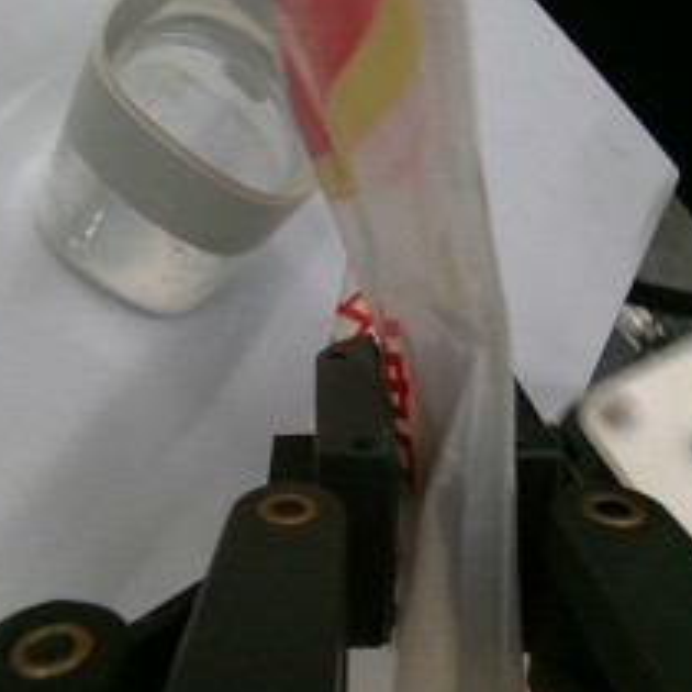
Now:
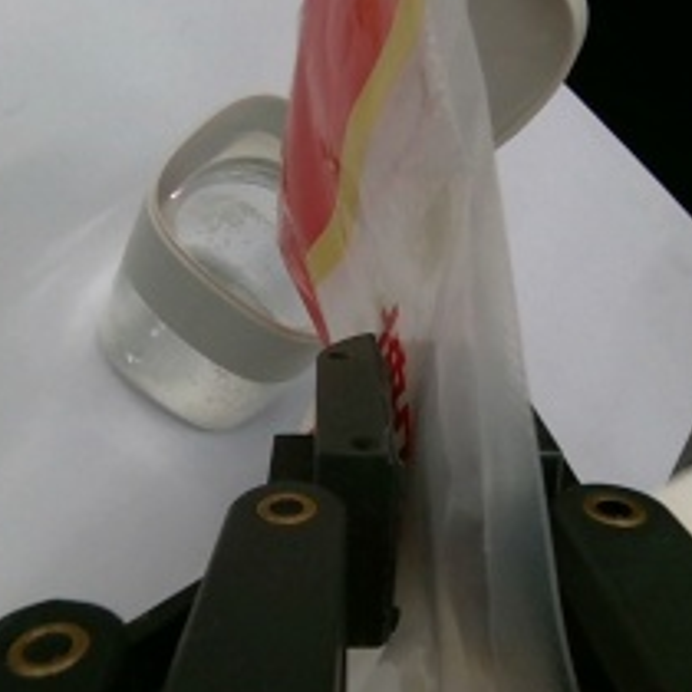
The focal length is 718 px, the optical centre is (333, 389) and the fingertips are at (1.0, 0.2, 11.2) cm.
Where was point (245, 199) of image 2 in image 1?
[185, 67]
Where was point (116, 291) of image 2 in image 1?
[57, 167]
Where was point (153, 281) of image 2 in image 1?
[104, 148]
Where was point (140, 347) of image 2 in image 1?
[83, 230]
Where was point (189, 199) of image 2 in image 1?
[130, 62]
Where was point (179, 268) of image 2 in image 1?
[135, 128]
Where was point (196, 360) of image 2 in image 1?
[150, 236]
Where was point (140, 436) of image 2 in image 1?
[87, 327]
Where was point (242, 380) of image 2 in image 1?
[201, 254]
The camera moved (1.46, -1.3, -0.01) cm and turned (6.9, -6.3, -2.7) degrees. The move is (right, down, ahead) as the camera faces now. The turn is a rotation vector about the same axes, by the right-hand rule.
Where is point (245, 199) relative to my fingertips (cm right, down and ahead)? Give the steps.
Same point in image 1: (185, 67)
Lens distortion: small
Corrected for the turn = (185, 67) rotated by (-6.9, 6.3, 2.7) degrees = (283, 166)
Disparity in x = 283 - 245 = 38 px
Pixels from centre = 283 - 333 = -50 px
Depth = (focal length * move right - pixels from centre * move ahead) / disparity = (718 * 1.46 - (-50) * (-0.01)) / 38 = (1048.28 - 0.5) / 38 = 1047.78 / 38 = 27.6 cm
Right of the camera = (x - centre x) * depth / focal length = (245 - 333) * 27.6 / 718 = -3.4 cm
Down from the camera = (y - centre y) * depth / focal length = (199 - 389) * 27.6 / 718 = -7.3 cm
Offset = (right, down, depth) - fingertips = (-3.4, -7.3, 27.6) - (1.0, 0.2, 11.2) = (-4.4, -7.5, 16.4) cm
Between the fingers? no
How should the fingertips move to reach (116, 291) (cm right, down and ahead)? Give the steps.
Same point in image 1: (57, 167)
Lens distortion: small
Corrected for the turn = (57, 167) rotated by (-6.9, 6.3, 2.7) degrees = (159, 255)
Disparity in x = 159 - 116 = 43 px
Pixels from centre = 159 - 333 = -174 px
Depth = (focal length * move right - pixels from centre * move ahead) / disparity = (718 * 1.46 - (-174) * (-0.01)) / 43 = (1048.28 - 1.74) / 43 = 1046.54 / 43 = 24.3 cm
Right of the camera = (x - centre x) * depth / focal length = (116 - 333) * 24.3 / 718 = -7.3 cm
Down from the camera = (y - centre y) * depth / focal length = (291 - 389) * 24.3 / 718 = -3.3 cm
Offset = (right, down, depth) - fingertips = (-7.3, -3.3, 24.3) - (1.0, 0.2, 11.2) = (-8.3, -3.5, 13.1) cm
Between the fingers? no
